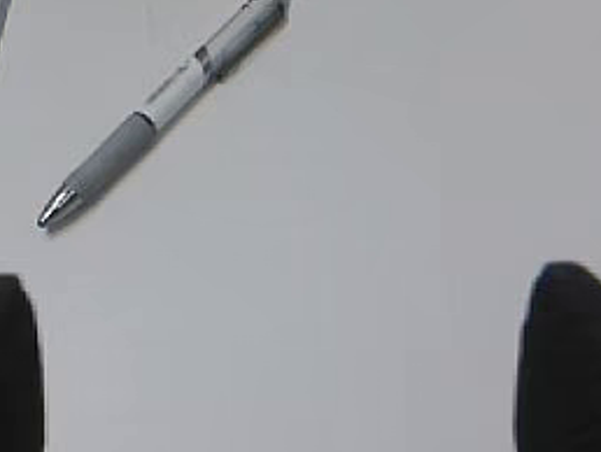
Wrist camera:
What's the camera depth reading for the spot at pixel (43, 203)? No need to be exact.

Estimated at 40 cm.

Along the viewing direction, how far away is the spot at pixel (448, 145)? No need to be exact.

The depth is 41 cm.

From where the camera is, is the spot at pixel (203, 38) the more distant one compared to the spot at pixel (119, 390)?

yep

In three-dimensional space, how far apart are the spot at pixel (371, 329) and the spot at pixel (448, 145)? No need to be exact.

Straight line: 8 cm.

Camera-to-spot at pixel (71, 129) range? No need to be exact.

The camera is 42 cm from the spot at pixel (71, 129).

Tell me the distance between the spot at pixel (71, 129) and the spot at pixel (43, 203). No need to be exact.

Straight line: 3 cm.

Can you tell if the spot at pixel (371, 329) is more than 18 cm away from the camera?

yep

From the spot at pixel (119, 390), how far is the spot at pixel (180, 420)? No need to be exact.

2 cm

